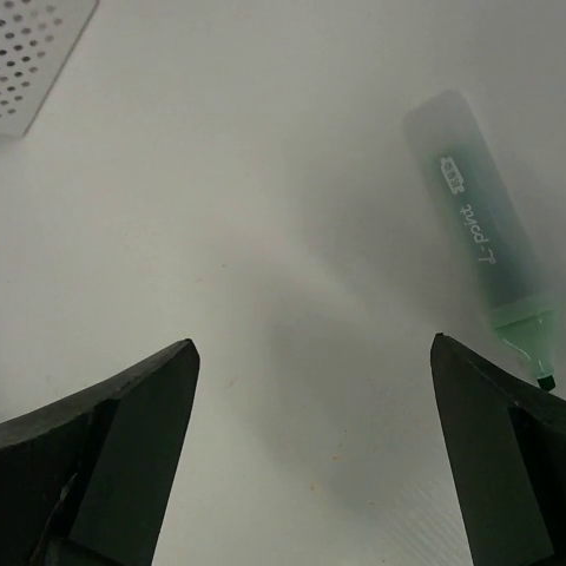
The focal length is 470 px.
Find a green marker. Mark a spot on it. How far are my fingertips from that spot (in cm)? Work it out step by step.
Where the fingertips would meet: at (313, 347), depth ~ 14.9 cm
Green marker: at (462, 179), depth ~ 16.1 cm
Ahead = object depth - fingertip depth = 16.1 - 14.9 = 1.2 cm
Right of the fingertips ~ 5.1 cm
Down from the fingertips ~ -5.6 cm
Straight-line distance = sqrt(ahead**2 + right**2 + down**2) = sqrt(1.2**2 + 5.1**2 + (-5.6)**2) = 7.7 cm
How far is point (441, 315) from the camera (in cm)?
17.5
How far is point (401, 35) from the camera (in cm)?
17.1
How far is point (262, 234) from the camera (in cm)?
21.6
